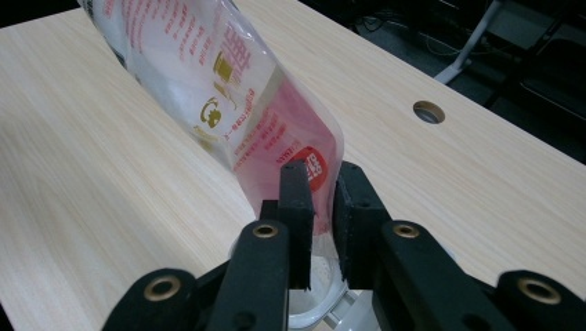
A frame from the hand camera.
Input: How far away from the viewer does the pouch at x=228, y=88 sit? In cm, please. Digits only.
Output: 13.4
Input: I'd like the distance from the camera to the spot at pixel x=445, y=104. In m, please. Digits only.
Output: 0.470
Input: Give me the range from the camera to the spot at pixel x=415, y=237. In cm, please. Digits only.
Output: 6.8
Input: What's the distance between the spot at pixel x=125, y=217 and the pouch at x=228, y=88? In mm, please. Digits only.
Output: 239
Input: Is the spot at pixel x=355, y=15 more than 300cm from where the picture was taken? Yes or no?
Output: No
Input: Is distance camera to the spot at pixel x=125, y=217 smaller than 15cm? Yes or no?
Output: No
